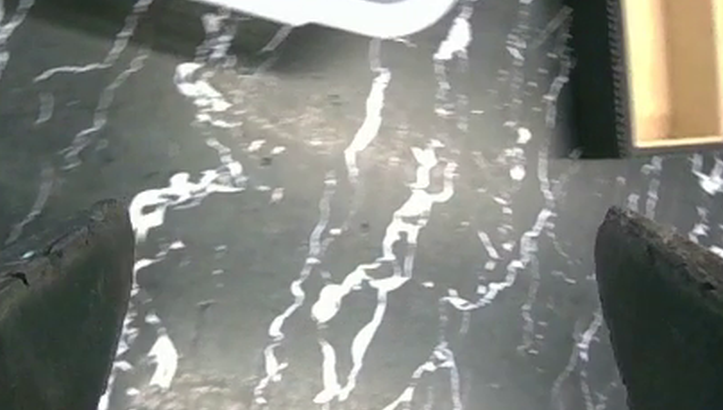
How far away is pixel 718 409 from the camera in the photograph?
0.10 meters

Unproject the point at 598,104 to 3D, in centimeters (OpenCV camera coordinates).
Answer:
(13.4, -5.7, 43.2)

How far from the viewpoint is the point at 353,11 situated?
31.0 cm

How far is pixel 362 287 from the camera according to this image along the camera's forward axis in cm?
42.5

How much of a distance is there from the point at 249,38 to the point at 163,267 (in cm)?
12.6

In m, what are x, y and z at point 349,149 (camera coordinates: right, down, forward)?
(-0.006, -0.031, 0.420)

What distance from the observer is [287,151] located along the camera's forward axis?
0.41m

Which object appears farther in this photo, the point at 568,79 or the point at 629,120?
the point at 568,79

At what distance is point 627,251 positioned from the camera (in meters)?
0.13

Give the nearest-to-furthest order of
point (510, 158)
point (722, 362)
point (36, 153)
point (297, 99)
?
point (722, 362) → point (36, 153) → point (297, 99) → point (510, 158)

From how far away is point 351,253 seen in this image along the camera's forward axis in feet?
1.39

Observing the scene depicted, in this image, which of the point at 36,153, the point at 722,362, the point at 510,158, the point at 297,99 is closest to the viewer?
the point at 722,362

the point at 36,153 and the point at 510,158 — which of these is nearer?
the point at 36,153

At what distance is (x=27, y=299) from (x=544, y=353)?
0.39 m

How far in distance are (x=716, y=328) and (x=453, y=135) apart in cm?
34.2

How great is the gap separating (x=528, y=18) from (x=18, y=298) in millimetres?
389

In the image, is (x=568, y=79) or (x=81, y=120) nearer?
(x=81, y=120)

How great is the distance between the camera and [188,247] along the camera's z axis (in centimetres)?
40.0

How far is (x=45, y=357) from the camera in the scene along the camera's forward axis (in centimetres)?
11.2

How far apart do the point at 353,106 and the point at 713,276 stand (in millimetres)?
326

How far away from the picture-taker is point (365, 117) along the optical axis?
16.60 inches

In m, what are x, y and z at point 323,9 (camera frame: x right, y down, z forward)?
(-0.015, -0.079, 0.306)

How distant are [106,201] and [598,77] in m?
0.27
